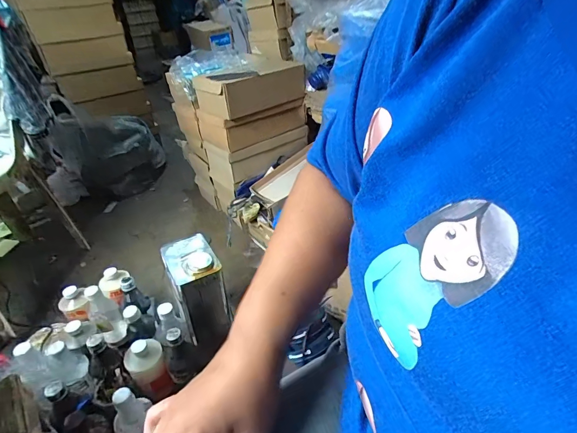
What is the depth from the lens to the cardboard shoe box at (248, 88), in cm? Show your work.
Opposite edges: (197, 103), (304, 69)
Actual size parallel to the image plane: about 34.8 cm
Size in pixels = sqrt((304 - 197)^2 + (103 - 69)^2) = 112 px
Focal length: about 350 px
Depth = focal length * actual size / size in pixels = 350 * 34.8 / 112 = 108.7 cm
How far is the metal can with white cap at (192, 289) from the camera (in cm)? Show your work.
Opposite edges: (183, 238), (217, 338)
Actual size parallel to the image plane: about 26.0 cm
Size in pixels = sqrt((217 - 183)^2 + (338 - 238)^2) = 106 px
Depth = focal length * actual size / size in pixels = 350 * 26.0 / 106 = 85.8 cm
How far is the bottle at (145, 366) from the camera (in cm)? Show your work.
Opposite edges: (138, 339), (158, 401)
Actual size parallel to the image plane: about 13.6 cm
Size in pixels = sqrt((158 - 138)^2 + (401 - 339)^2) = 65 px
Depth = focal length * actual size / size in pixels = 350 * 13.6 / 65 = 73.2 cm
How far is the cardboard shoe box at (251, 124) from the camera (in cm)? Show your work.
Opposite edges: (200, 133), (305, 119)
Actual size parallel to the image plane: about 35.1 cm
Size in pixels = sqrt((305 - 200)^2 + (133 - 119)^2) = 106 px
Depth = focal length * actual size / size in pixels = 350 * 35.1 / 106 = 115.9 cm
